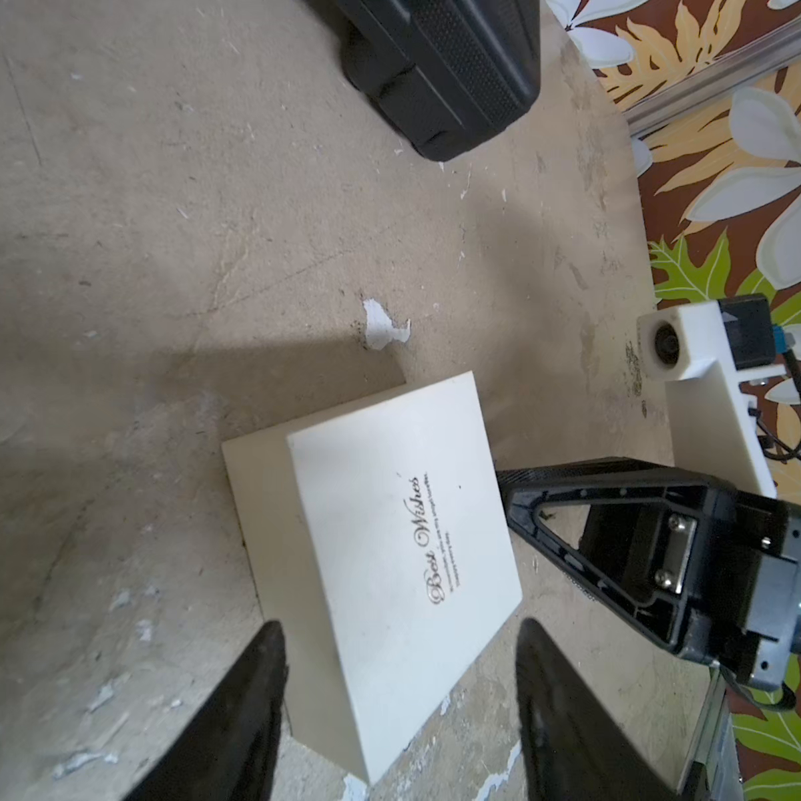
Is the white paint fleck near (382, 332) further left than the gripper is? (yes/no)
Yes.
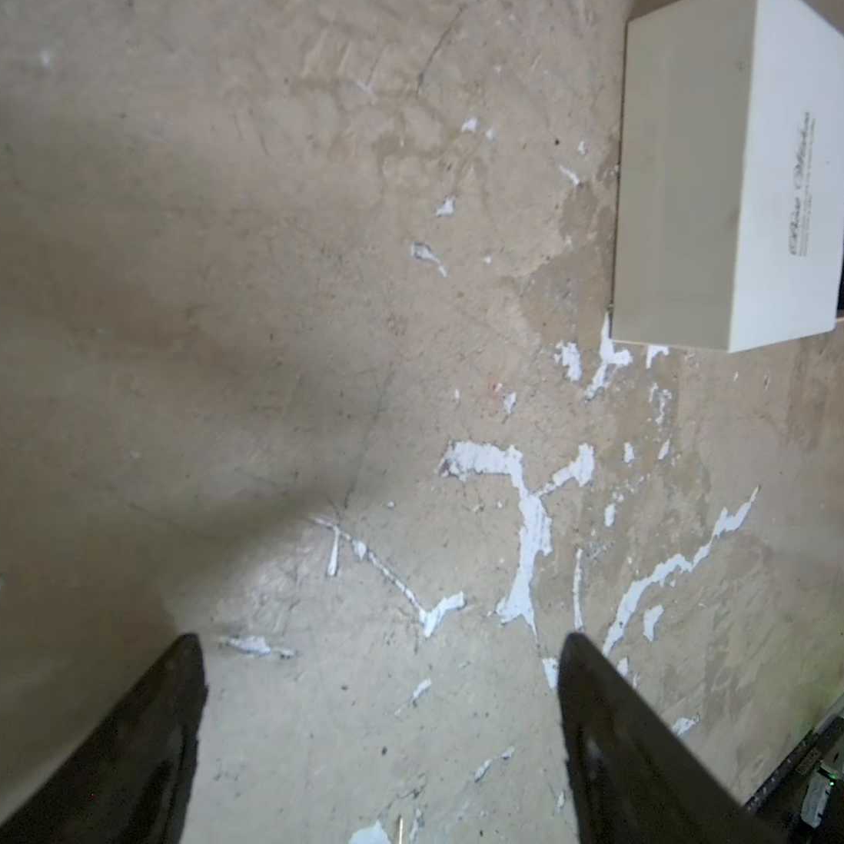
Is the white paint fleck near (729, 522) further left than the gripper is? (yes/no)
No.
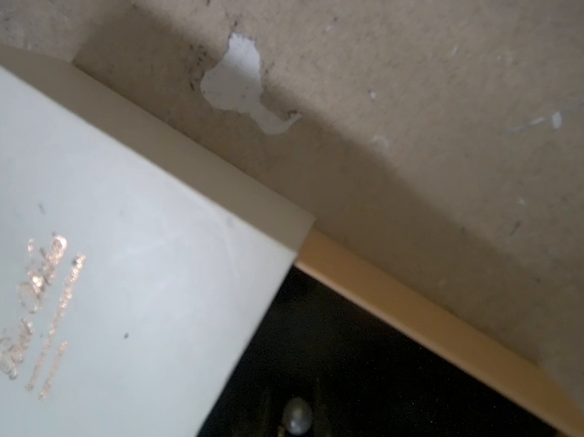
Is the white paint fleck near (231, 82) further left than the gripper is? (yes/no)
Yes.
